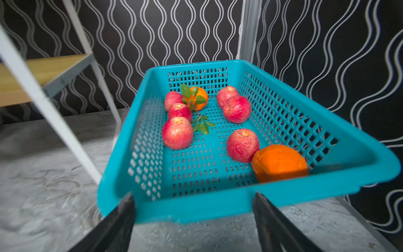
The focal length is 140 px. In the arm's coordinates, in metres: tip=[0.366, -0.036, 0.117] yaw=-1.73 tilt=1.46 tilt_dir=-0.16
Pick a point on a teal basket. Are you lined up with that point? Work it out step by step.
Teal basket: at (196, 202)
Spot straight below the gripper: (193, 212)
Gap right in the picture ≈ 0.002 m
Gap up in the picture ≈ 0.005 m
Picture right, in the arm's axes = (cos(yaw), sin(yaw)) = (cos(-1.73), sin(-1.73)) = (-0.159, -0.987)
Picture up, in the arm's axes = (-sin(yaw), cos(yaw)) = (0.987, -0.159)
Move = gap right · picture right + gap up · picture up = 0.002 · (-0.159, -0.987) + 0.005 · (0.987, -0.159) = (0.005, -0.003) m
Goal = tip + move = (0.366, -0.036) + (0.005, -0.003) = (0.371, -0.039) m
Distance to move = √(0.005² + (-0.003)²) = 0.006 m
Lined up (within 0.02 m)? 0.006 < 0.02, so yes
